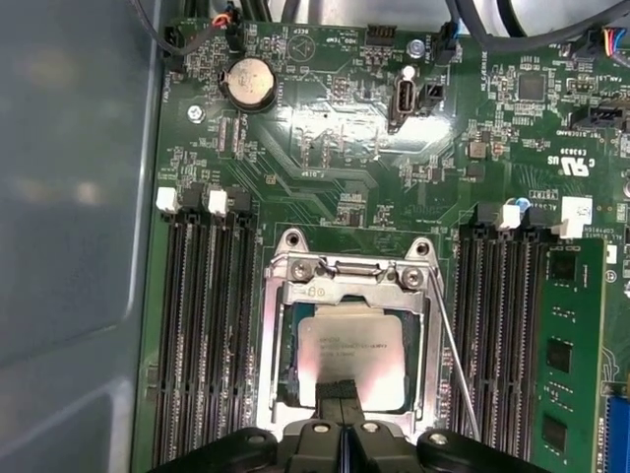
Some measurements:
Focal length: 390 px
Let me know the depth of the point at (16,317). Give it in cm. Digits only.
10.1
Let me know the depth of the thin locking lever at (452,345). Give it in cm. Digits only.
16.4
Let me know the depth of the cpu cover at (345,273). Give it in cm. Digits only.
16.3
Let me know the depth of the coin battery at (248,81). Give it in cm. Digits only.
16.6
